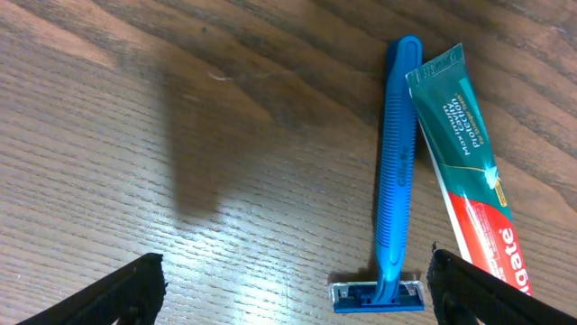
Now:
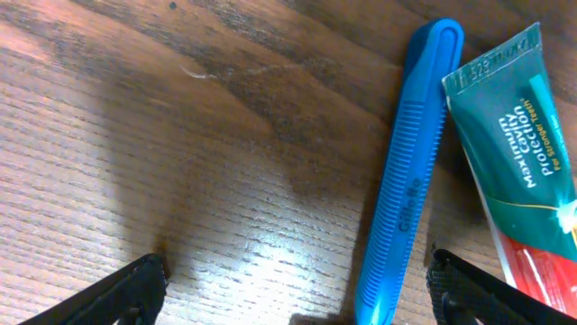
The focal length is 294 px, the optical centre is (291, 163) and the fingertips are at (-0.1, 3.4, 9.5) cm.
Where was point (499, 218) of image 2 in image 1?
[448, 178]
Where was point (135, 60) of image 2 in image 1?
[175, 67]
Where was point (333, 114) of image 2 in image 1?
[316, 107]
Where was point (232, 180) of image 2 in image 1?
[242, 157]
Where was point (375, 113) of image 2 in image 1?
[347, 107]
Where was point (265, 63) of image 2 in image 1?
[268, 70]
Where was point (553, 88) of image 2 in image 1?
[473, 88]
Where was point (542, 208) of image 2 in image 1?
[475, 170]
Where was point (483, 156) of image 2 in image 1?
[434, 133]
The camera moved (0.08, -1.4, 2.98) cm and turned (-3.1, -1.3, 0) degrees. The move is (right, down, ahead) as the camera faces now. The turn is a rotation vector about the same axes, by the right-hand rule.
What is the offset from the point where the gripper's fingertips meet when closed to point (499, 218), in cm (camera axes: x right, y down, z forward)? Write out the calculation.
Match in image 1: (448, 178)
Lens distortion: small
Without the rotation = (448, 178) rotated by (3.1, 1.3, 0) degrees = (456, 162)
Disparity in y = 162 - 218 = -56 px
Pixels from centre = 162 - 163 = -1 px
Depth = (focal length · move down - pixels from centre · move ahead) / disparity = (294 · (-1.4) - (-1) · 2.98) / (-56) = (-411.6 - (-2.98)) / (-56) = -408.62 / (-56) = 7.3 cm
Right of the camera = (x - centre x) · depth / focal length = (499 - 291) · 7.3 / 294 = 5.2 cm
Down from the camera = (y - centre y) · depth / focal length = (218 - 163) · 7.3 / 294 = 1.4 cm
Offset = (right, down, depth) - fingertips = (5.2, 1.4, 7.3) - (-0.1, 3.4, 9.5) = (5.3, -2.0, -2.2) cm
Is that point where the fingertips would close? no
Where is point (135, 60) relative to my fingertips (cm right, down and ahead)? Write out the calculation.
Match in image 1: (175, 67)
Lens distortion: small
Without the rotation = (175, 67) rotated by (3.1, 1.3, 0) degrees = (180, 50)
Disparity in x = 180 - 135 = 45 px
Pixels from centre = 180 - 291 = -111 px
Depth = (focal length · move right - pixels from centre · move ahead) / disparity = (294 · 0.08 - (-111) · 2.98) / 45 = (23.52 - (-330.78)) / 45 = 354.3 / 45 = 7.9 cm
Right of the camera = (x - centre x) · depth / focal length = (135 - 291) · 7.9 / 294 = -4.2 cm
Down from the camera = (y - centre y) · depth / focal length = (60 - 163) · 7.9 / 294 = -2.8 cm
Offset = (right, down, depth) - fingertips = (-4.2, -2.8, 7.9) - (-0.1, 3.4, 9.5) = (-4.1, -6.2, -1.6) cm
Is that point where the fingertips would close? no
